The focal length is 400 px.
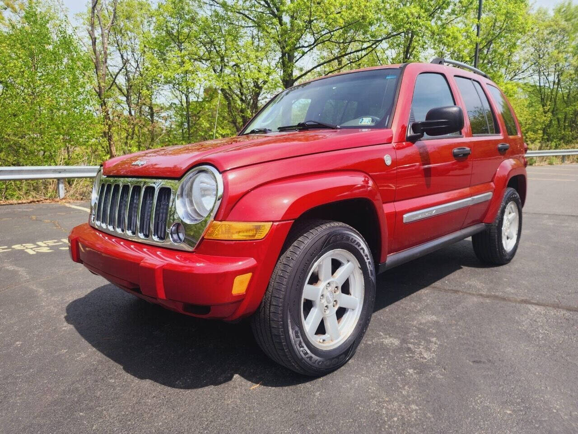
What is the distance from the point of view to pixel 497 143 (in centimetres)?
375

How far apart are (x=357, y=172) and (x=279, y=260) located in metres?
0.74

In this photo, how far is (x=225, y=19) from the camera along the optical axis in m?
18.3

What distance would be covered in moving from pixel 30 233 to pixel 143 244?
15.2 ft

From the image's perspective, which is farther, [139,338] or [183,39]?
[183,39]

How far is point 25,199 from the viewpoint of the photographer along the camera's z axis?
9.20m

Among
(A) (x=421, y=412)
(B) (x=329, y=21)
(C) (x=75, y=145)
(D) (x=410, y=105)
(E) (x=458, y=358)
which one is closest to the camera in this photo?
(A) (x=421, y=412)

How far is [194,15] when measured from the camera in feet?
61.6

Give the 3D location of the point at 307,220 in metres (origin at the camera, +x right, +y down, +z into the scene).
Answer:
(0.10, 0.02, 2.19)

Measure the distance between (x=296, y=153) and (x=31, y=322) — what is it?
230 centimetres

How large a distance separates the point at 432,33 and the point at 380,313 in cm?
2131

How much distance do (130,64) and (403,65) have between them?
26123mm

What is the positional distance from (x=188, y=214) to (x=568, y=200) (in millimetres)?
9776

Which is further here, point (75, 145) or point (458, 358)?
point (75, 145)

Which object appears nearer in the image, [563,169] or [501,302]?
[501,302]

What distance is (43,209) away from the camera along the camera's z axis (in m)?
7.88

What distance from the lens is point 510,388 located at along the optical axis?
6.59ft

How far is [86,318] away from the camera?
9.47 ft

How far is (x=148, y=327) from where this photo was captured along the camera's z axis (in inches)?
108

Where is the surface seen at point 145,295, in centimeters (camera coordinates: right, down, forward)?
(-72, 39, 199)

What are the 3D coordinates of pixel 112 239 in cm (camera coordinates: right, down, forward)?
(-100, 13, 226)

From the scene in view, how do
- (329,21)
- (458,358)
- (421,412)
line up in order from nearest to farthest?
(421,412), (458,358), (329,21)

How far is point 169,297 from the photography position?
1.82m
